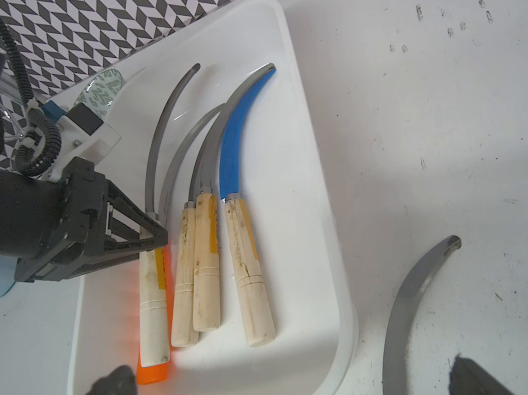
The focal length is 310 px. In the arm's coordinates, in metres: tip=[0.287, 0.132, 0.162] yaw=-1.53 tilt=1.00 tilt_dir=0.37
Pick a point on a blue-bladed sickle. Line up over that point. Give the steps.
Blue-bladed sickle: at (235, 137)
Spot straight below the gripper: (341, 371)
Gap right in the image ≈ -0.114 m
Gap up in the image ≈ 0.213 m
Image right, in the arm's axes = (cos(yaw), sin(yaw)) = (cos(-1.53), sin(-1.53)) = (0.041, -0.999)
Image up, in the arm's axes = (-sin(yaw), cos(yaw)) = (0.999, 0.041)
Move = gap right × image right + gap up × image up = -0.114 × (0.041, -0.999) + 0.213 × (0.999, 0.041) = (0.208, 0.123) m
Goal = tip + move = (0.287, 0.132) + (0.208, 0.123) = (0.495, 0.255) m
Length of the move = √(0.208² + 0.123²) = 0.242 m
Already lined up (within 0.02 m)? 0.242 ≥ 0.02, so no
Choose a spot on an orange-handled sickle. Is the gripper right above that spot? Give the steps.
Orange-handled sickle: at (152, 375)
Spot straight below the gripper: (341, 371)
Gap right in the image ≈ -0.191 m
Gap up in the image ≈ -0.008 m
Image right, in the arm's axes = (cos(yaw), sin(yaw)) = (cos(-1.53), sin(-1.53)) = (0.041, -0.999)
Image up, in the arm's axes = (-sin(yaw), cos(yaw)) = (0.999, 0.041)
Move = gap right × image right + gap up × image up = -0.191 × (0.041, -0.999) + (-0.008) × (0.999, 0.041) = (-0.016, 0.190) m
Goal = tip + move = (0.287, 0.132) + (-0.016, 0.190) = (0.271, 0.322) m
Length of the move = √((-0.016)² + 0.190²) = 0.191 m
Lined up (within 0.02 m)? 0.191 ≥ 0.02, so no
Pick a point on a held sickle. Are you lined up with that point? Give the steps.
Held sickle: at (154, 310)
Spot straight below the gripper: (341, 371)
Gap right in the image ≈ -0.192 m
Gap up in the image ≈ 0.044 m
Image right, in the arm's axes = (cos(yaw), sin(yaw)) = (cos(-1.53), sin(-1.53)) = (0.041, -0.999)
Image up, in the arm's axes = (-sin(yaw), cos(yaw)) = (0.999, 0.041)
Move = gap right × image right + gap up × image up = -0.192 × (0.041, -0.999) + 0.044 × (0.999, 0.041) = (0.036, 0.194) m
Goal = tip + move = (0.287, 0.132) + (0.036, 0.194) = (0.323, 0.326) m
Length of the move = √(0.036² + 0.194²) = 0.197 m
Lined up (within 0.02 m)? 0.197 ≥ 0.02, so no
